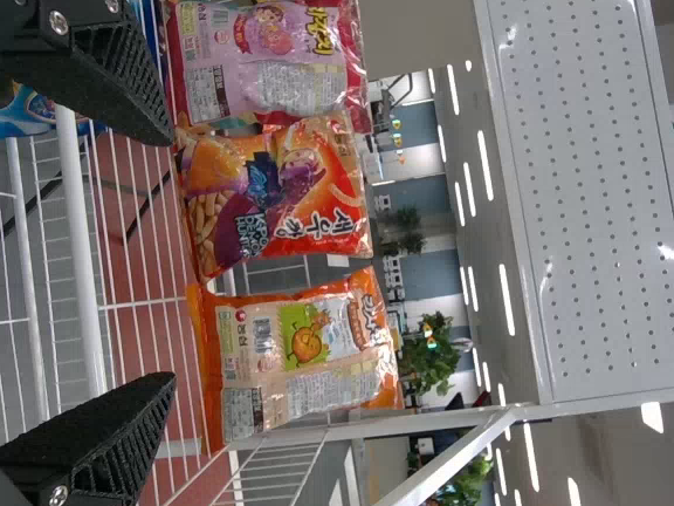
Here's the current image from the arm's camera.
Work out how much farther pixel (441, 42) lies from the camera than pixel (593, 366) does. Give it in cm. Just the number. 150.0
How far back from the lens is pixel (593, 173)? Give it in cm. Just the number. 50.8
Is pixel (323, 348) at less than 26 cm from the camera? No
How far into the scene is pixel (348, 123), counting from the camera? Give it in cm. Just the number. 52.4
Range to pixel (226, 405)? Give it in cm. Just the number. 45.2
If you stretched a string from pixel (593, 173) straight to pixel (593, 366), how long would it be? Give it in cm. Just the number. 21.8
